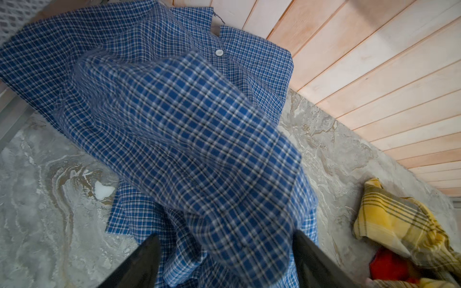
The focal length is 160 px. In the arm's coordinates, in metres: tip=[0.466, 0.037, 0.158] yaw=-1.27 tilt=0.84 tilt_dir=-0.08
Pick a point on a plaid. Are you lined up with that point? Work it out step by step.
Plaid: at (172, 111)
Going straight down, the gripper lands at: (184, 218)
Gap right in the image ≈ -0.036 m
Gap up in the image ≈ 0.072 m
Image right, in the arm's axes = (cos(yaw), sin(yaw)) = (cos(-1.27), sin(-1.27)) = (0.296, -0.955)
Image up, in the arm's axes = (-sin(yaw), cos(yaw)) = (0.955, 0.296)
Move = gap right * image right + gap up * image up = -0.036 * (0.296, -0.955) + 0.072 * (0.955, 0.296) = (0.058, 0.056) m
Goal = tip + move = (0.466, 0.037) + (0.058, 0.056) = (0.524, 0.093) m
Length of the move = sqrt(0.058^2 + 0.056^2) = 0.081 m
Lined up (within 0.02 m)? 0.081 >= 0.02, so no
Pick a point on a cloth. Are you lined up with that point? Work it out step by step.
Cloth: at (394, 220)
Going straight down, the gripper lands at: (184, 218)
Gap right in the image ≈ 0.410 m
Gap up in the image ≈ -0.016 m
Image right, in the arm's axes = (cos(yaw), sin(yaw)) = (cos(-1.27), sin(-1.27)) = (0.296, -0.955)
Image up, in the arm's axes = (-sin(yaw), cos(yaw)) = (0.955, 0.296)
Move = gap right * image right + gap up * image up = 0.410 * (0.296, -0.955) + (-0.016) * (0.955, 0.296) = (0.106, -0.396) m
Goal = tip + move = (0.466, 0.037) + (0.106, -0.396) = (0.572, -0.359) m
Length of the move = sqrt(0.106^2 + (-0.396)^2) = 0.410 m
Lined up (within 0.02 m)? 0.410 >= 0.02, so no
